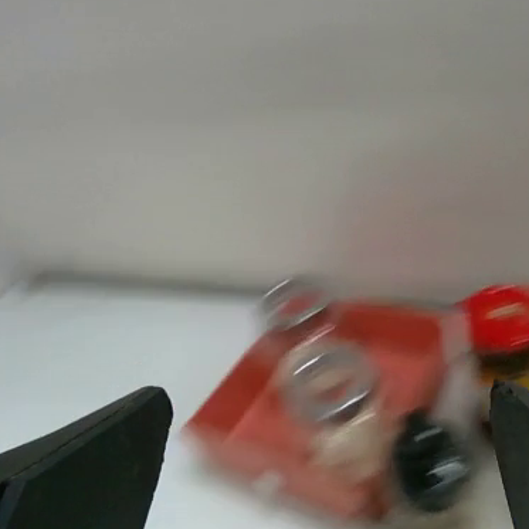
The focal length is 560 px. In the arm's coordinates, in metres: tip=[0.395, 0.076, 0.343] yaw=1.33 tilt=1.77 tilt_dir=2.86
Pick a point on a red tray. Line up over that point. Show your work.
Red tray: pixel (243, 426)
Spot straight below the gripper: below the image
Error right in the image ~ -0.172 m
Error up in the image ~ 0.273 m
Image right, in the arm's axes = (cos(yaw), sin(yaw)) = (cos(1.33), sin(1.33)) = (0.238, 0.971)
Image up, in the arm's axes = (-sin(yaw), cos(yaw)) = (-0.971, 0.238)
Move = error right * image right + error up * image up = -0.172 * (0.238, 0.971) + 0.273 * (-0.971, 0.238) = (-0.306, -0.102) m
Target = tip + move = (0.395, 0.076) + (-0.306, -0.102) = (0.089, -0.026) m
Length of the move = sqrt((-0.306)**2 + (-0.102)**2) = 0.323 m
Lined up before moving (within 0.02 m)? 0.323 >= 0.02, so no
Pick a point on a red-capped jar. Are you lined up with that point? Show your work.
Red-capped jar: pixel (511, 318)
Spot straight below the gripper: below the image
Error right in the image ~ 0.087 m
Error up in the image ~ 0.214 m
Image right, in the arm's axes = (cos(yaw), sin(yaw)) = (cos(1.33), sin(1.33)) = (0.238, 0.971)
Image up, in the arm's axes = (-sin(yaw), cos(yaw)) = (-0.971, 0.238)
Move = error right * image right + error up * image up = 0.087 * (0.238, 0.971) + 0.214 * (-0.971, 0.238) = (-0.187, 0.135) m
Target = tip + move = (0.395, 0.076) + (-0.187, 0.135) = (0.208, 0.211) m
Length of the move = sqrt((-0.187)**2 + 0.135**2) = 0.231 m
Lined up (within 0.02 m)? 0.231 >= 0.02, so no
